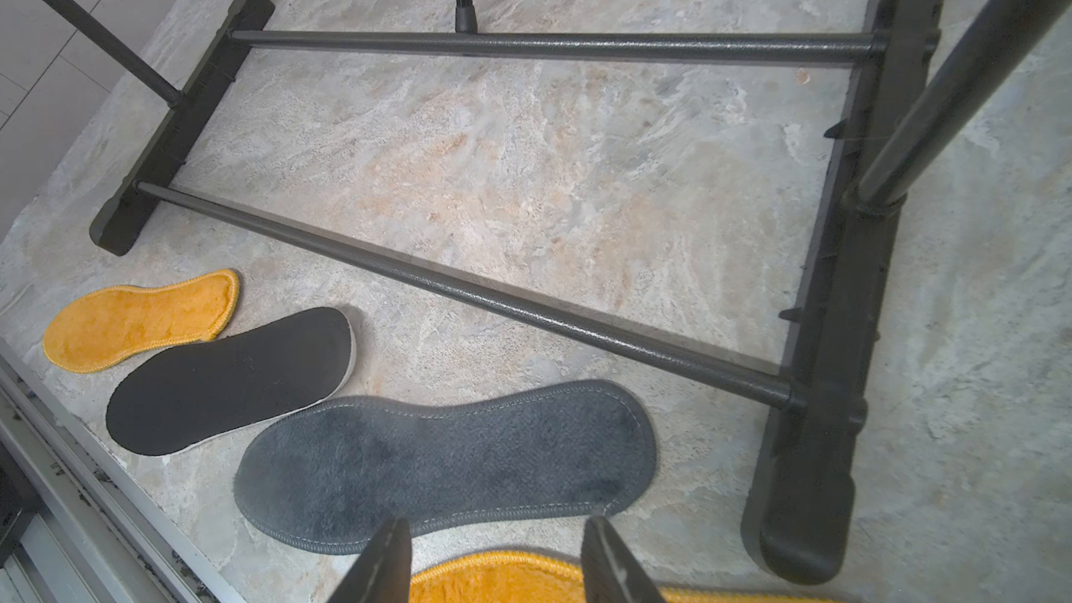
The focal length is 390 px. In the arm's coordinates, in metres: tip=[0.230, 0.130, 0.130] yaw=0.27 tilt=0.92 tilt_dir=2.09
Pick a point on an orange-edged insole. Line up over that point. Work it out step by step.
Orange-edged insole: at (119, 322)
Spot straight below the gripper: (565, 514)
Gap right in the picture ≈ -0.394 m
Gap up in the picture ≈ 0.140 m
Picture right, in the arm's axes = (cos(yaw), sin(yaw)) = (cos(0.27), sin(0.27)) = (0.964, 0.267)
Picture up, in the arm's axes = (-sin(yaw), cos(yaw)) = (-0.267, 0.964)
Move = gap right × picture right + gap up × picture up = -0.394 × (0.964, 0.267) + 0.140 × (-0.267, 0.964) = (-0.417, 0.030) m
Target = tip + move = (0.230, 0.130) + (-0.417, 0.030) = (-0.187, 0.160) m
Length of the move = √((-0.417)² + 0.030²) = 0.418 m
Lined up to begin with (within 0.02 m)? 0.418 ≥ 0.02, so no
